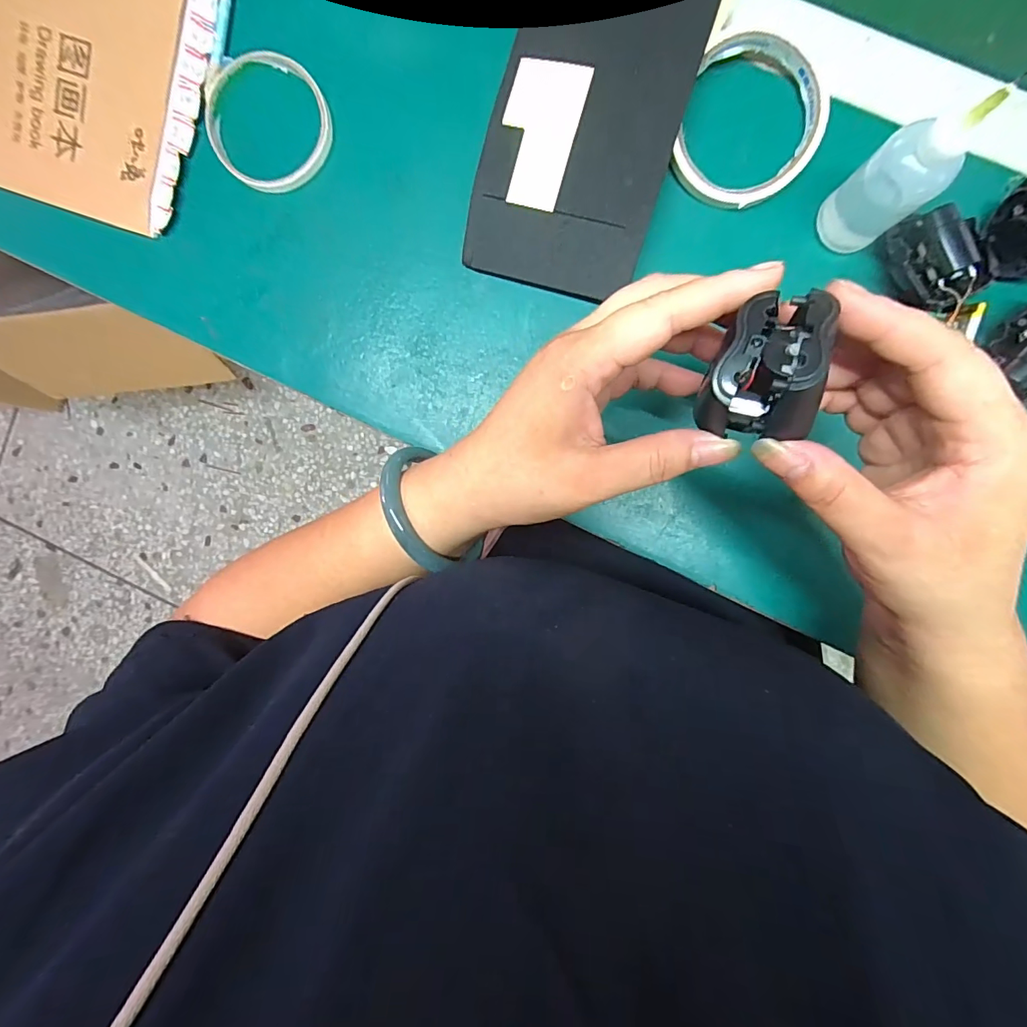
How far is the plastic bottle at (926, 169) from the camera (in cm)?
24.1
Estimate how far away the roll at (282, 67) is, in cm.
31.2
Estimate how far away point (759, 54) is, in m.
0.273
